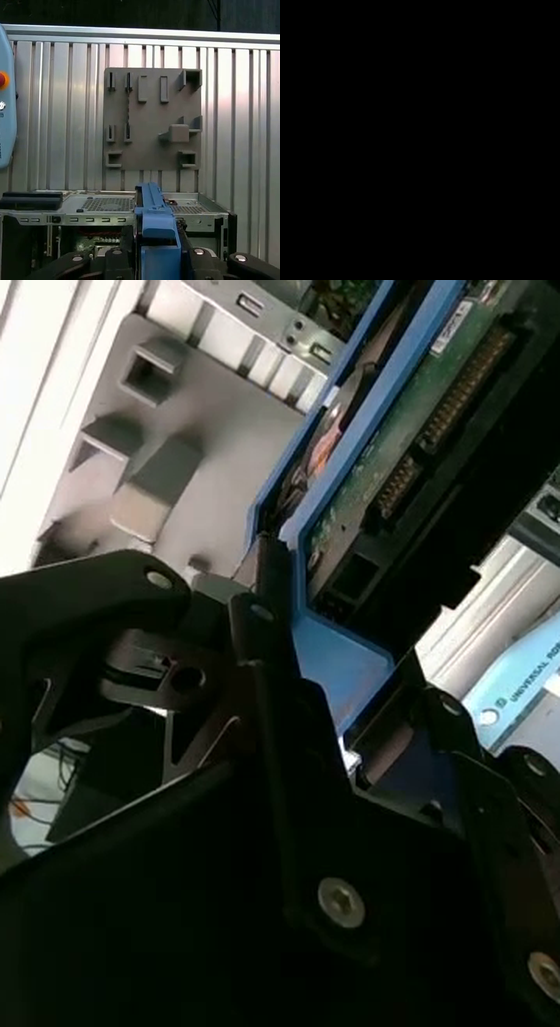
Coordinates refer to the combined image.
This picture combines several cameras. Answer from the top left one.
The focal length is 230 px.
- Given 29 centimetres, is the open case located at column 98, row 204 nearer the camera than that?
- no
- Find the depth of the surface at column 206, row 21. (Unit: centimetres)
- Somewhere near 134.8 centimetres.
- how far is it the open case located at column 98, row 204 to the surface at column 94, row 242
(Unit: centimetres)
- Around 14.6 centimetres, point to point.
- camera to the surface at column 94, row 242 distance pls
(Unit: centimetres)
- 46.6 centimetres from the camera.
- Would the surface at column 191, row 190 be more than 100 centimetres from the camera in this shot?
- no
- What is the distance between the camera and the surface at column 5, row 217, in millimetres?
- Its depth is about 324 millimetres.
